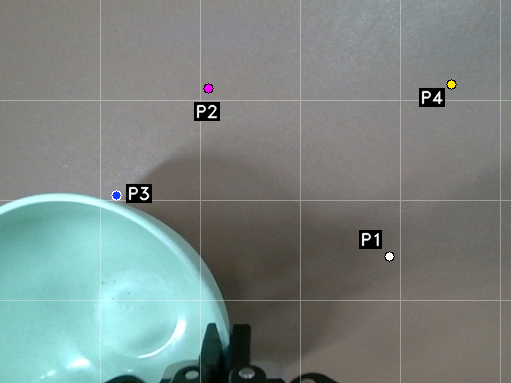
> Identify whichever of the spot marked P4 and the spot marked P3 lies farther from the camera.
spot marked P3
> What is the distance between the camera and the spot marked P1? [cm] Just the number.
19.1
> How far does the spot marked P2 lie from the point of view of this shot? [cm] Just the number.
19.3
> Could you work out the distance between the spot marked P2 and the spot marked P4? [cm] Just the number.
11.7
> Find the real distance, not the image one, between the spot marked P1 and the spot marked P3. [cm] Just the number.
15.3
